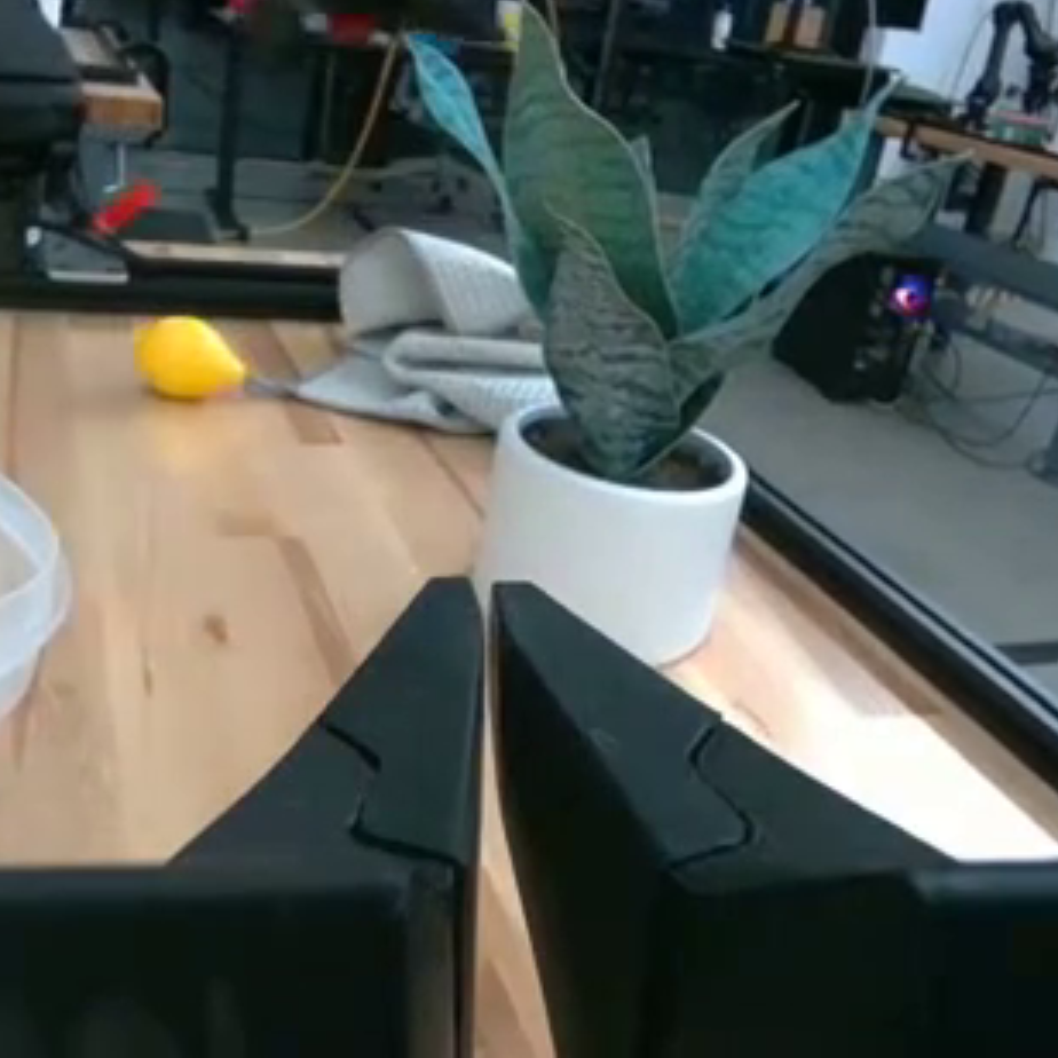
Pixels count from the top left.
Please work out how wide the yellow lemon located at column 190, row 365 is. (in millimetres)
51
the depth at the white pot located at column 620, row 544? (in millimetres)
413
Distance of the yellow lemon located at column 190, row 365 from the lens? (in millimetres)
608
